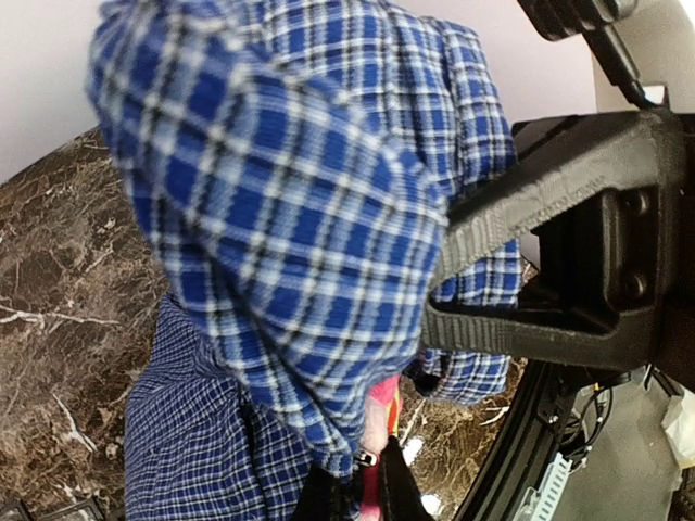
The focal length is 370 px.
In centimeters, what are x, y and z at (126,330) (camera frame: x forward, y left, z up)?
(33.9, 22.5, -7.5)

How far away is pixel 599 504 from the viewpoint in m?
0.404

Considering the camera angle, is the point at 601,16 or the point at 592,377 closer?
the point at 601,16

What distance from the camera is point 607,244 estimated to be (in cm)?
7.4

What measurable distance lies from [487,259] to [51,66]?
1.684ft

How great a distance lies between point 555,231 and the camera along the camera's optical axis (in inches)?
3.67

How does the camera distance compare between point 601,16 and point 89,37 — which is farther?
point 89,37

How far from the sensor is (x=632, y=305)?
73 millimetres

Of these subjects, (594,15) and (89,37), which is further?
(89,37)

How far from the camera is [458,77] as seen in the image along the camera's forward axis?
7.6 cm

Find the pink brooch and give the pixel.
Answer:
(380, 418)

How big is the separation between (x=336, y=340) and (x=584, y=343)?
0.208 feet

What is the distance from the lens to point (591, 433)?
0.456 meters

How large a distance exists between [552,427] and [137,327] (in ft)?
1.825

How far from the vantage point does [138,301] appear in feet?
1.178

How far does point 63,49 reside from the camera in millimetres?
315

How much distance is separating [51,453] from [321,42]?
15.96 inches

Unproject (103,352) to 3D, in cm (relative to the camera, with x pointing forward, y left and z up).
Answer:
(32.0, 24.4, -9.6)
